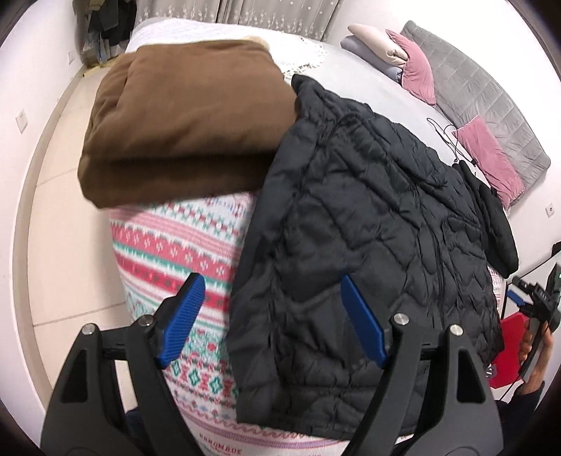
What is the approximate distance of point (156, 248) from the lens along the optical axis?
17.4cm

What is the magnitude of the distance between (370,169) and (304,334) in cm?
20.0

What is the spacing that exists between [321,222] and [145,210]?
0.168 m

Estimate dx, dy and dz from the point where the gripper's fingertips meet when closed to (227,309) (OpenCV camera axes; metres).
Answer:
(-0.036, 0.037, 0.033)

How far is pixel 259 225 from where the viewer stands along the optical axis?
0.168m

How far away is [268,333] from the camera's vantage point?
137 mm

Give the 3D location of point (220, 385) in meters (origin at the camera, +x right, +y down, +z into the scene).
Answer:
(-0.039, 0.125, 0.127)

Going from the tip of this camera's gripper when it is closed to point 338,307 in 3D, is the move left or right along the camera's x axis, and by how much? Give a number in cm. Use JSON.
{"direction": "right", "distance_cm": 5.5}

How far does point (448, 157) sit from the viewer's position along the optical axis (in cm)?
65.4

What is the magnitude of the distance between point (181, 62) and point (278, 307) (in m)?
0.315

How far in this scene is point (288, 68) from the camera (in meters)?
0.535

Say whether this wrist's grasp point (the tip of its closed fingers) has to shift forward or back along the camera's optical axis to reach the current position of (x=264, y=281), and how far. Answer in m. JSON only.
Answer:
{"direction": "forward", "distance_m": 0.025}

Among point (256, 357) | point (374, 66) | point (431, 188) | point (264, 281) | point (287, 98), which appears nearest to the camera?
point (256, 357)

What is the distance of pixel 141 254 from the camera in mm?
170

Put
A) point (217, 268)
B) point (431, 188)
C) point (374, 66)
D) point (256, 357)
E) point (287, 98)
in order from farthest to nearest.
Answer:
point (374, 66) > point (431, 188) > point (287, 98) > point (217, 268) > point (256, 357)

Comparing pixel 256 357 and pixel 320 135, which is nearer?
pixel 256 357

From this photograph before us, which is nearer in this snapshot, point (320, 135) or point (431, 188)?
point (320, 135)

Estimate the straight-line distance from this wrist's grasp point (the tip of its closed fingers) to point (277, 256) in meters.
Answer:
0.036

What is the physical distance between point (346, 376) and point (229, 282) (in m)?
0.131

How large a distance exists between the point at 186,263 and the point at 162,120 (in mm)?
127

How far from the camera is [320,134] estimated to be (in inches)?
8.18

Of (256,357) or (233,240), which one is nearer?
(256,357)

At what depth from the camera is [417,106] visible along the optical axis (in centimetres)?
95.1

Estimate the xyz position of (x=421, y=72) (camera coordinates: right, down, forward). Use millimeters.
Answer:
(1169, -1164, 1065)

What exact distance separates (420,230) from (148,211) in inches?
13.78

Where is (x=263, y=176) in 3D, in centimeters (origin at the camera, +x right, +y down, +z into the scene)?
(-0.9, -5.1, 23.7)

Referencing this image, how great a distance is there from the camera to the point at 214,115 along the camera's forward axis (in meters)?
0.176
